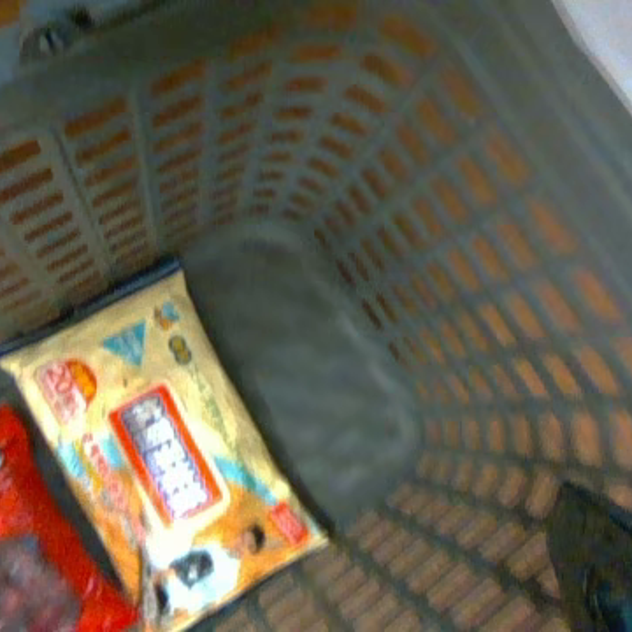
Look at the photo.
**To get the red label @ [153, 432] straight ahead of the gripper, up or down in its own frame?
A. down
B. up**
A. down

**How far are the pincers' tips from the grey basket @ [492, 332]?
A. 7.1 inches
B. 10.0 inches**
B. 10.0 inches

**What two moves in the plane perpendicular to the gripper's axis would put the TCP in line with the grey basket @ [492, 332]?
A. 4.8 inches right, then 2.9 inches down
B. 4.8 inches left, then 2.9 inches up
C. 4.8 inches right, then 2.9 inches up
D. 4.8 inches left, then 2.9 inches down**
A. 4.8 inches right, then 2.9 inches down

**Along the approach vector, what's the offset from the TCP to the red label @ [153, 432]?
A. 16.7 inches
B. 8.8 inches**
B. 8.8 inches

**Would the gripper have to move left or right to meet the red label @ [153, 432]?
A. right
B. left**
B. left

